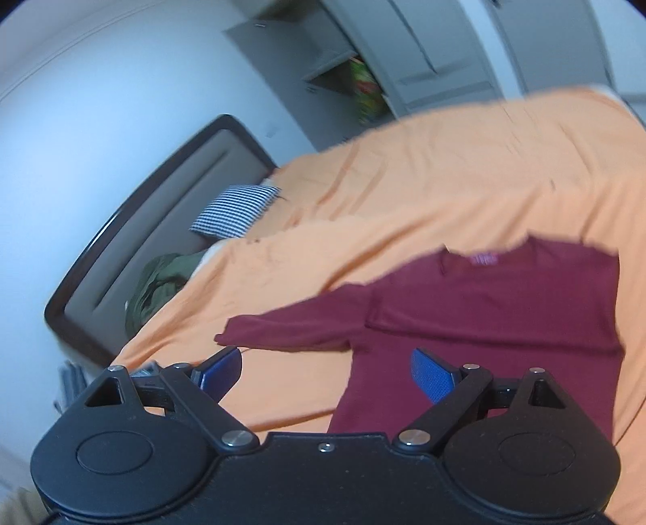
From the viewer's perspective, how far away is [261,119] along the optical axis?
2.214 m

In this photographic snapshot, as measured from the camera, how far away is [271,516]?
0.036 m

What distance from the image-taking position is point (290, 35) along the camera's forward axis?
2.315 m

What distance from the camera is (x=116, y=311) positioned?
4.263 ft

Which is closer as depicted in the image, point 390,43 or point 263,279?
point 263,279

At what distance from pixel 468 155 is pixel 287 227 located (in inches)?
30.87

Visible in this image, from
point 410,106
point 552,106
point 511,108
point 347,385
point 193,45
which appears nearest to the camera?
point 347,385

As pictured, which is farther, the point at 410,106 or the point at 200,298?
the point at 410,106

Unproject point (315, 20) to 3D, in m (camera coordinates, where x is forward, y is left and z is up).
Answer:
(2.294, 0.144, 2.678)

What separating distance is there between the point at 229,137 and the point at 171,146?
40.3 centimetres

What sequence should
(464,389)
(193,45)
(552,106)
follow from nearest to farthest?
(464,389)
(552,106)
(193,45)

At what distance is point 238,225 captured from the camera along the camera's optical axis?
59.43 inches

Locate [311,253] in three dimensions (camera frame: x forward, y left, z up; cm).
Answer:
(77.1, 4.7, 6.4)

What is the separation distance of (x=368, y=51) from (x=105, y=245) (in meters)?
2.350

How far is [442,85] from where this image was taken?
196.8 cm

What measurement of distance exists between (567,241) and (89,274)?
6.061ft

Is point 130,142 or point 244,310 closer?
point 244,310

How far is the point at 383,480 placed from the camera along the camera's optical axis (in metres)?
0.045

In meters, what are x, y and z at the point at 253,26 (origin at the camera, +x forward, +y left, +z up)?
(2.027, 0.711, 2.354)

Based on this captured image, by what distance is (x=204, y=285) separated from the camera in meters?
0.895

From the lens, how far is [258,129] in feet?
7.212

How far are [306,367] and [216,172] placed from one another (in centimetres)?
161.0

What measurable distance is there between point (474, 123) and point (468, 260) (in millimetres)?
869
